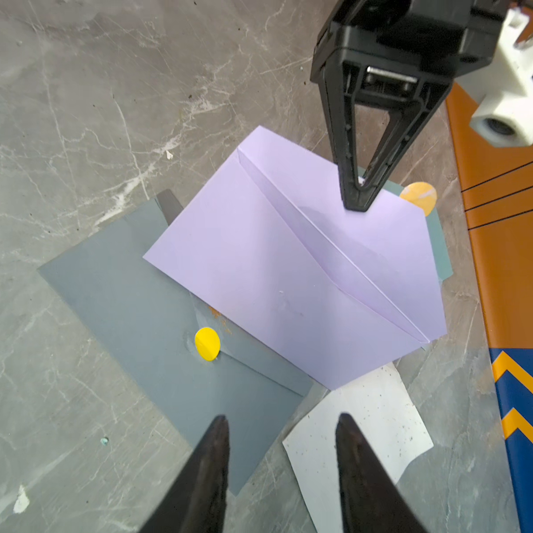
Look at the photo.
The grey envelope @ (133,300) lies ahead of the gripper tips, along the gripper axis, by 13.1 centimetres.
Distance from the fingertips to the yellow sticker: 17.0 centimetres.
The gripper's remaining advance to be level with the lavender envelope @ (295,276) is 13.2 centimetres.
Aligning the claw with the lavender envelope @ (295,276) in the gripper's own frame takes 0.7 centimetres right and 2.2 centimetres down.
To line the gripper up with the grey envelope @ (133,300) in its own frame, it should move 11.8 centimetres left and 4.2 centimetres down.
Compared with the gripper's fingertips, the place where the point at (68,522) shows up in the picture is lower.
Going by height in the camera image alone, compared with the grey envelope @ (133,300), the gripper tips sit lower.
